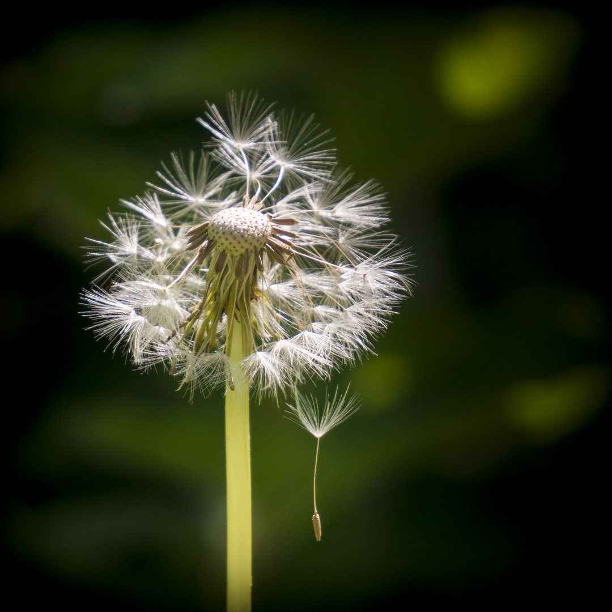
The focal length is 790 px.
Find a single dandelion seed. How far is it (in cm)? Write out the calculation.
Pixel: (321, 426)
Opposite edges: (318, 541), (326, 390)
Size in pixels = sqrt((326 - 318)^2 + (541 - 390)^2) = 151 px
Physical size ≈ 1.8 cm
Depth = focal length * physical size / size in pixels = 790 * 1.8 / 151 = 9.4 cm
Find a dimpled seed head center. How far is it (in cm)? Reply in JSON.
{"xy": [239, 230], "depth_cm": 8.1}
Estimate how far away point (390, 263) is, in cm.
9.4
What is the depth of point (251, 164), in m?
0.10
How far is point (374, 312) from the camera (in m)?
0.09
